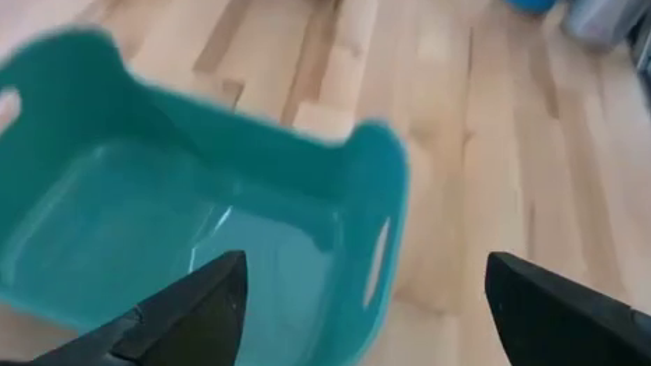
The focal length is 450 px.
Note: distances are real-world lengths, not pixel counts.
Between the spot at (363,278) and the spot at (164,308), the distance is 6.3 inches.
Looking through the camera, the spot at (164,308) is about 2.9 inches away.
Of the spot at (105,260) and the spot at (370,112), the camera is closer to the spot at (105,260).
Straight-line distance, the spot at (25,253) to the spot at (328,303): 6.5 inches.
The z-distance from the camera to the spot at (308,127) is 13.2 inches.
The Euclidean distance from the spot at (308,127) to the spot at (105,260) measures 6.4 inches.
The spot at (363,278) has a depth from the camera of 8.9 inches.
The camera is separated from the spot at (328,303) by 10.1 inches.
